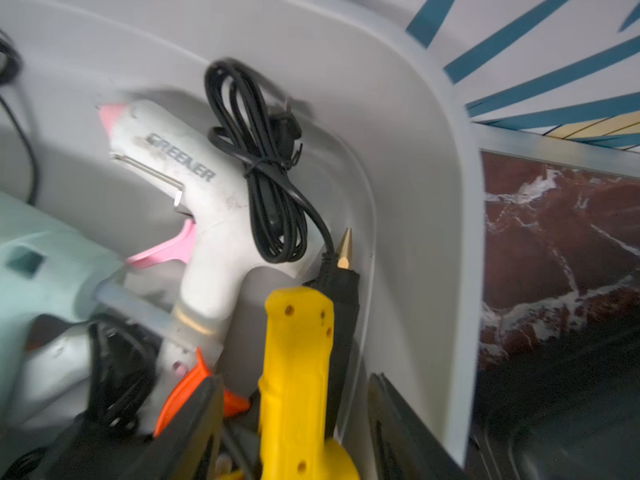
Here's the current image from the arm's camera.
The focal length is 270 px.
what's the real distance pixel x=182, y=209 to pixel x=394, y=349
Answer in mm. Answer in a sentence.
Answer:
The distance of pixel x=182, y=209 from pixel x=394, y=349 is about 138 millimeters.
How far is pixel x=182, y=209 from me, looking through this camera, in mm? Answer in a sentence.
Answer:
The camera sees pixel x=182, y=209 at a depth of 152 millimeters.
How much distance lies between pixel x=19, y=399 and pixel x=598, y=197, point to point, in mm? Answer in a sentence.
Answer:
The distance from pixel x=19, y=399 to pixel x=598, y=197 is 409 millimeters.
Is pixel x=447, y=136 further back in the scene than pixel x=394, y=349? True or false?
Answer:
False
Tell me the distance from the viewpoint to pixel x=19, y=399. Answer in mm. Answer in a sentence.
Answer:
Pixel x=19, y=399 appears at a camera distance of 137 millimeters.
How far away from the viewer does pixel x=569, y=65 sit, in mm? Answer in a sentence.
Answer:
The camera depth at pixel x=569, y=65 is 181 millimeters.
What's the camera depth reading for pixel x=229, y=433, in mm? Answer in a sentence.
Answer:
Along the camera's viewing axis, pixel x=229, y=433 is 120 millimeters out.
